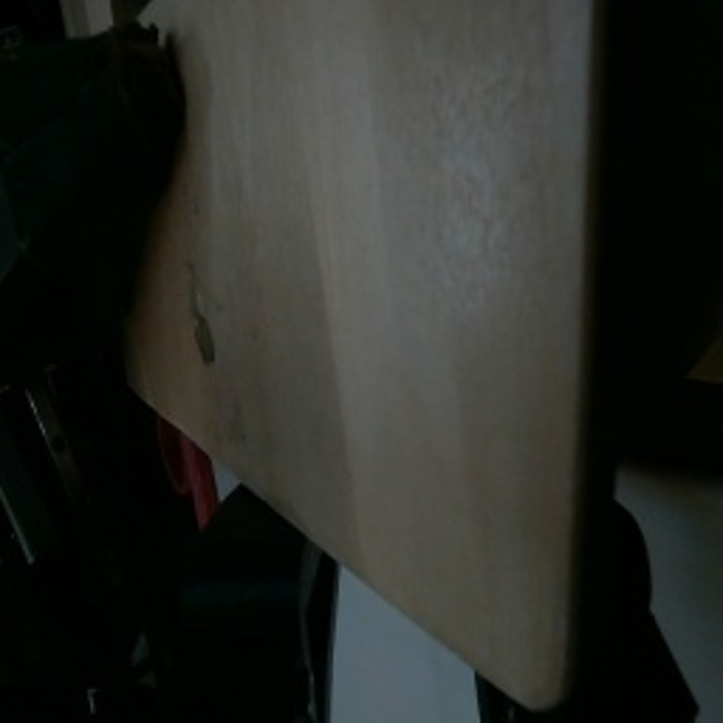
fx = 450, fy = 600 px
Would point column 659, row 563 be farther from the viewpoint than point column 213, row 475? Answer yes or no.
No.
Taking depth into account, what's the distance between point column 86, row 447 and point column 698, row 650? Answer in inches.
26.7 inches.
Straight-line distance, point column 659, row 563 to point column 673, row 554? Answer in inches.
0.2 inches.
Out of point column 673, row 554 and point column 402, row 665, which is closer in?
Point column 673, row 554.
